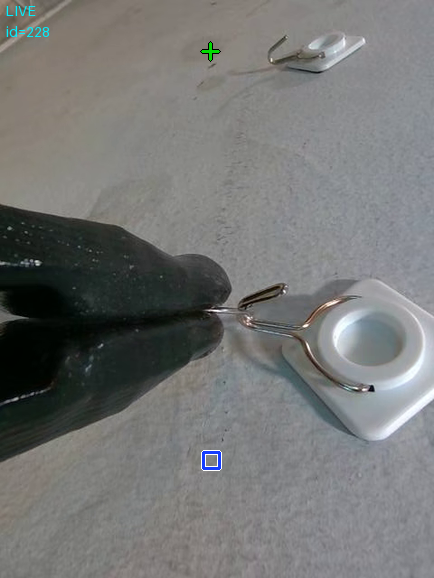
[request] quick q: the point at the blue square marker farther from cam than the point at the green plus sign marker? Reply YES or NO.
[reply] NO.
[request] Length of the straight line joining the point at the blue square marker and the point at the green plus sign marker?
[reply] 35.7 cm.
